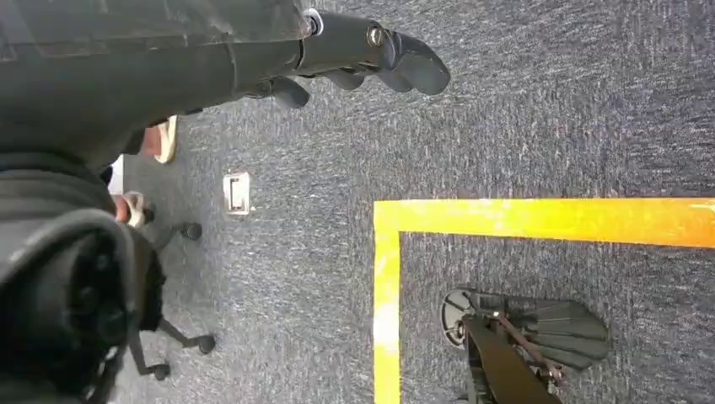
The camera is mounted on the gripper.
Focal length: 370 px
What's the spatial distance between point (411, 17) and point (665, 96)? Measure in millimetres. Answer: Roughly 299mm in a straight line.
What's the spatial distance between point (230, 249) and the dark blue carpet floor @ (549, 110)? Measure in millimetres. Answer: Roughly 621mm in a straight line.
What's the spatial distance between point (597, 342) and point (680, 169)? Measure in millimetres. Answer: Roughly 182mm in a straight line.
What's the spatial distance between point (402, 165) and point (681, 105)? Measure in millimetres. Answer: Roughly 292mm in a straight line.
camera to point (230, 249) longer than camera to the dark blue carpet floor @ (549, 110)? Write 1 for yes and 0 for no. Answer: 1
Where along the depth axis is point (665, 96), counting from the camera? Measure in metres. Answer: It's 0.336m away.
